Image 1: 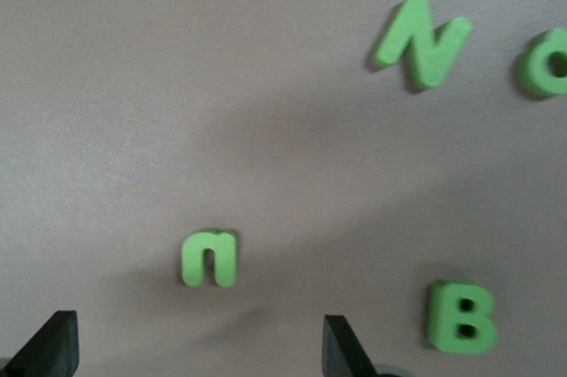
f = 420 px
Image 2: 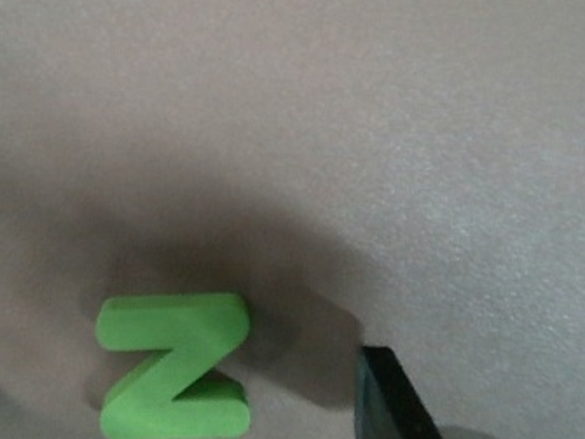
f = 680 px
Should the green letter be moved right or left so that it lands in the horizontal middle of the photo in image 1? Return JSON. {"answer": "left"}
